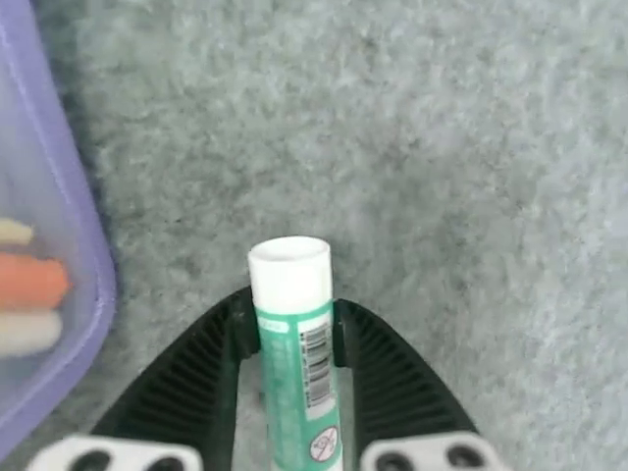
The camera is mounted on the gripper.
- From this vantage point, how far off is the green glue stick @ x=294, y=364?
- approximately 0.110 m
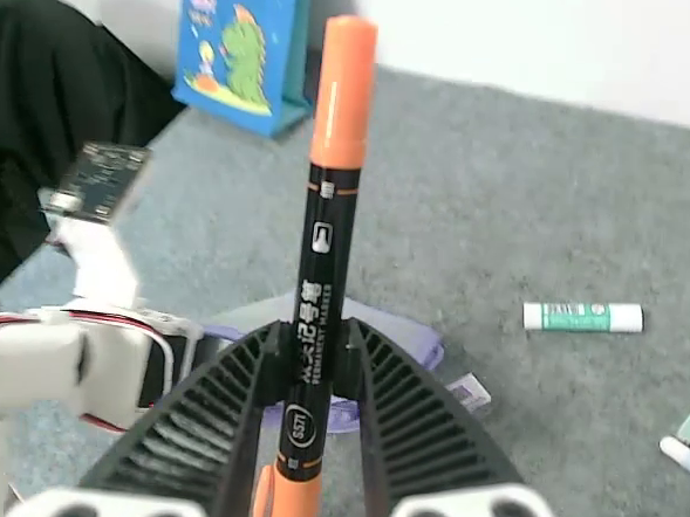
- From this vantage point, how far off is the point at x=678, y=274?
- approximately 0.414 m
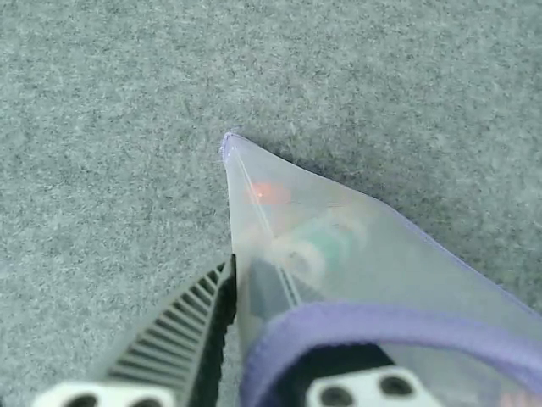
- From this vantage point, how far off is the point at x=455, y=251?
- approximately 0.293 m
